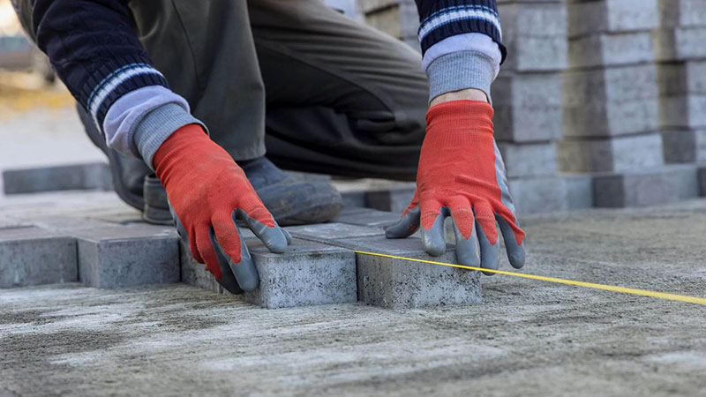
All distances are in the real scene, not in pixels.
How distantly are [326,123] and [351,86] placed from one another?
0.49ft

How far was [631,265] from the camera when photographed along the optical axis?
1973 millimetres

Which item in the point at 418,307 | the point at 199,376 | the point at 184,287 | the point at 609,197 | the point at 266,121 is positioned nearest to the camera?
the point at 199,376

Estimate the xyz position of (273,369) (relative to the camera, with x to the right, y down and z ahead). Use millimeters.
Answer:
(-111, 237, 1229)

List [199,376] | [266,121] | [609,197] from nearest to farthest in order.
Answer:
[199,376]
[266,121]
[609,197]

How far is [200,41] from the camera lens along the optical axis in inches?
90.8

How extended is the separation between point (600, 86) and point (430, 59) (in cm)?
220

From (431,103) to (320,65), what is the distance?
99 centimetres

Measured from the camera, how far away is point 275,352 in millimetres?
1328

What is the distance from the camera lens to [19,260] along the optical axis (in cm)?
223

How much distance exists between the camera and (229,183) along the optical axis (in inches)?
68.9

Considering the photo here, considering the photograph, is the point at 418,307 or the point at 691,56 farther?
the point at 691,56

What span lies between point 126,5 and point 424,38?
0.73 m

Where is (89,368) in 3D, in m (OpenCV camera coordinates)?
(-0.39, 0.25, 1.30)

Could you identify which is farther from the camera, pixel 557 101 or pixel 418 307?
pixel 557 101

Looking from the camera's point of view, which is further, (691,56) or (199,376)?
(691,56)

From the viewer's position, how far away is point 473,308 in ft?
5.28

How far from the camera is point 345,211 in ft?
8.47

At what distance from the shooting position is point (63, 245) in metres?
2.29

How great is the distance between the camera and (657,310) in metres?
1.48

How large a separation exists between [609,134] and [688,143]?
2.29 ft

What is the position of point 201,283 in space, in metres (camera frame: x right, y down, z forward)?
(-0.35, 0.20, 2.03)

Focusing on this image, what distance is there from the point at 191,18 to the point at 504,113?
180cm
